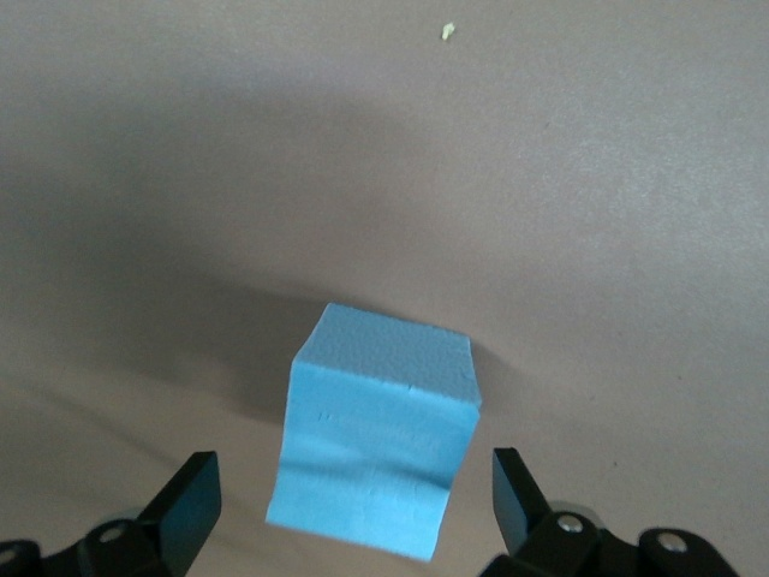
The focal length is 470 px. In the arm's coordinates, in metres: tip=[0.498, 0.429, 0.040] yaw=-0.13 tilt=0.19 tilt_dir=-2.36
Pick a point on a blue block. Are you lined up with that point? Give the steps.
Blue block: at (382, 408)
Going straight down, the gripper lands at: (356, 459)
Gap right in the image ≈ 0.012 m
Gap up in the image ≈ 0.032 m
Image right, in the arm's axes = (cos(yaw), sin(yaw)) = (cos(-0.13), sin(-0.13)) = (0.992, -0.130)
Image up, in the arm's axes = (-sin(yaw), cos(yaw)) = (0.130, 0.992)
Move = gap right · image right + gap up · image up = 0.012 · (0.992, -0.130) + 0.032 · (0.130, 0.992) = (0.016, 0.030) m
Goal = tip + move = (0.498, 0.429) + (0.016, 0.030) = (0.514, 0.459) m
Length of the move = √(0.016² + 0.030²) = 0.034 m
Lined up (within 0.02 m)? 0.034 ≥ 0.02, so no
